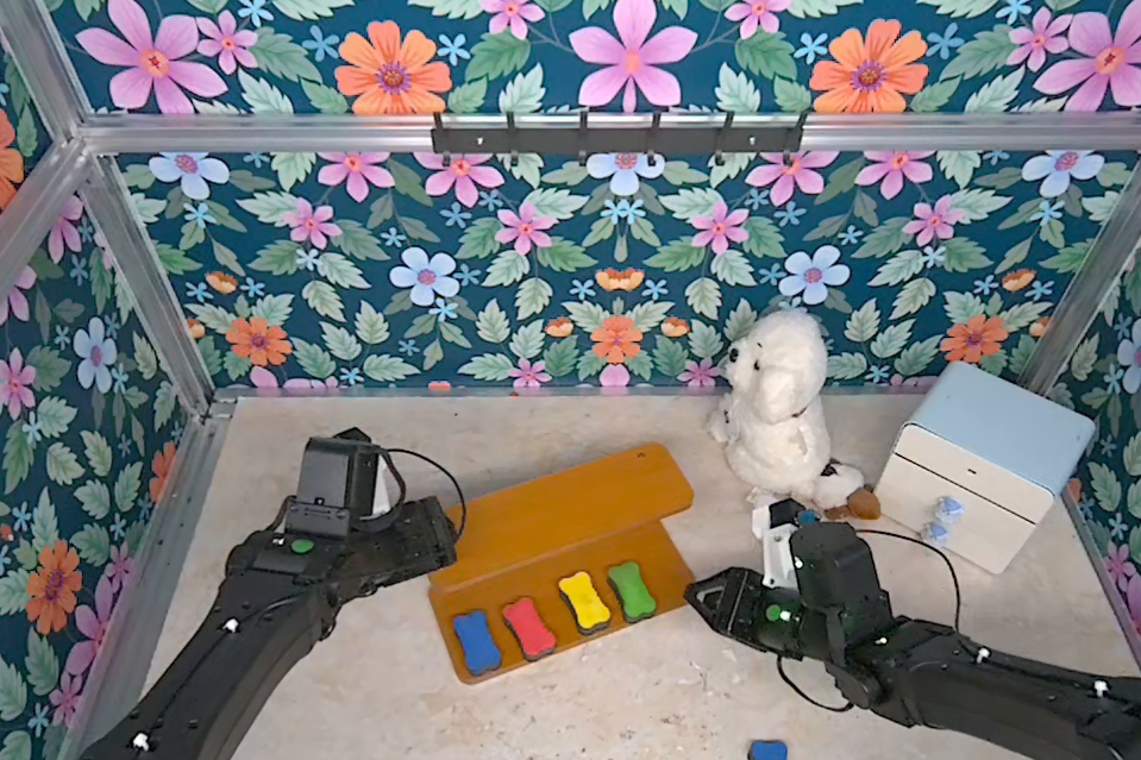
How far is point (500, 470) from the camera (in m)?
1.140
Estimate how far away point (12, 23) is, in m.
0.844
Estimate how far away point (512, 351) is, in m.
1.219
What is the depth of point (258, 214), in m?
1.051
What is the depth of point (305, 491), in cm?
67.2
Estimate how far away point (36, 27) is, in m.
0.860
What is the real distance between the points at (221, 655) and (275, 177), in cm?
67.7
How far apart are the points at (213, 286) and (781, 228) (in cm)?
73.1
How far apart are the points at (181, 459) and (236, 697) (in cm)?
80.3
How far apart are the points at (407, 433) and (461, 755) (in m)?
0.466
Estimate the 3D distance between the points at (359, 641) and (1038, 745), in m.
0.695
